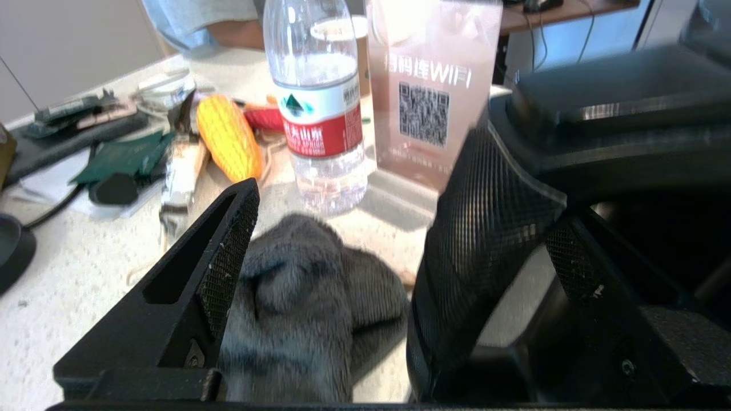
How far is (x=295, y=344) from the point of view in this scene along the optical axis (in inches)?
7.71

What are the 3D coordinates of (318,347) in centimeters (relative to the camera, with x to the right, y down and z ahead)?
(-2.5, 7.3, 19.6)

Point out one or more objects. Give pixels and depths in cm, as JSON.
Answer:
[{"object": "pink sign", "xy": [428, 85], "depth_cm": 27.0}, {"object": "grey cloth", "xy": [297, 308], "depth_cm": 20.4}]

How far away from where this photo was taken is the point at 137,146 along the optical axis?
1.316 feet

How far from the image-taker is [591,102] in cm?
7.2

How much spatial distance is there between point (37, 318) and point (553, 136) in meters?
0.346

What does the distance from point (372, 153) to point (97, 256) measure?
261 millimetres

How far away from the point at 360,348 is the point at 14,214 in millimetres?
371

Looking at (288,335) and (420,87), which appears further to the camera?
(420,87)

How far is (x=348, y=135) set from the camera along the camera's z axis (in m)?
0.282

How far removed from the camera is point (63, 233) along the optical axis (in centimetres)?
33.3

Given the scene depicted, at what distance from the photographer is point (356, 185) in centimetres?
31.9

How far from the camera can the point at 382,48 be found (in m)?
0.276

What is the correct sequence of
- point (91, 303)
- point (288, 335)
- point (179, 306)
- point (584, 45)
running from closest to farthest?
point (179, 306) → point (288, 335) → point (91, 303) → point (584, 45)

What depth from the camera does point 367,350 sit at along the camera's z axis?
22.5 cm

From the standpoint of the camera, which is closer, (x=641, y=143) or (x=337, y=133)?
(x=641, y=143)

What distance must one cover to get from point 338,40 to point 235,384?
219 millimetres

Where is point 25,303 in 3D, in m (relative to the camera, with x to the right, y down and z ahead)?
(-0.256, 0.070, 0.276)
